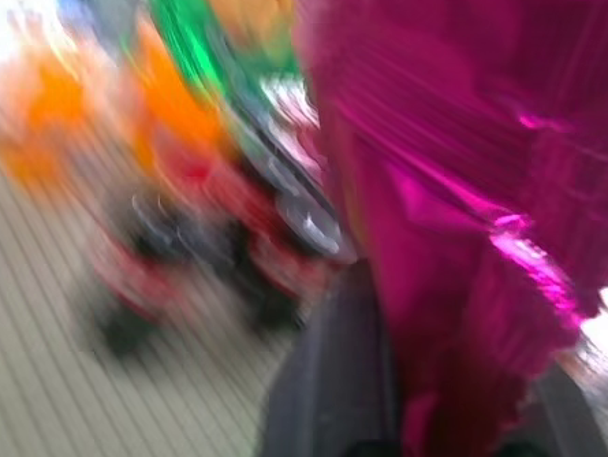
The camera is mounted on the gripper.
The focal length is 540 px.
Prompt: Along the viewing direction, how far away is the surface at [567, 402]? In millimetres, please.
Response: 62 millimetres

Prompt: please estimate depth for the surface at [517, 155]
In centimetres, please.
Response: 5.9 centimetres

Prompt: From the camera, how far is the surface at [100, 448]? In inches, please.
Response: 12.5 inches

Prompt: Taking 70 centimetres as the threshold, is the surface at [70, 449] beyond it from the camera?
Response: No

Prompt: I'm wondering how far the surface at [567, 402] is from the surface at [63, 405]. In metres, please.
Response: 0.330 metres

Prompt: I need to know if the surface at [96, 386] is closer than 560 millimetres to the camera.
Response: Yes

